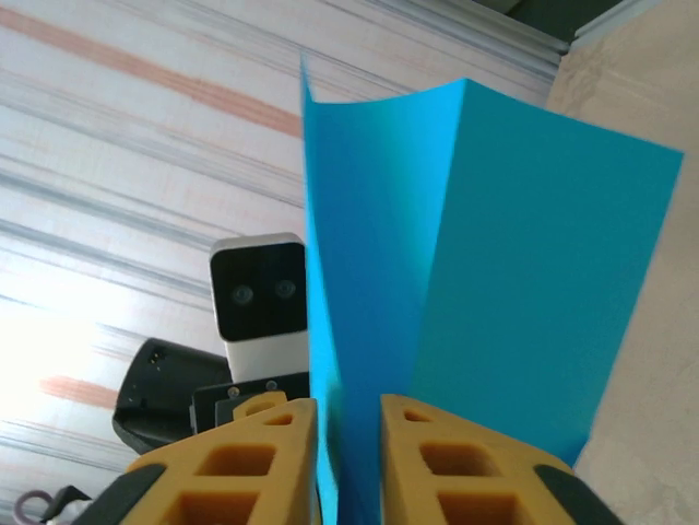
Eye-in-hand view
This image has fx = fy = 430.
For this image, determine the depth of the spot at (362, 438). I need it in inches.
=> It's about 4 inches away.
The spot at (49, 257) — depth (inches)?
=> Approximately 27 inches.
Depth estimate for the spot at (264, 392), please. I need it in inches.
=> Around 7 inches.
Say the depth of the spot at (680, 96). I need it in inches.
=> Maybe 16 inches.
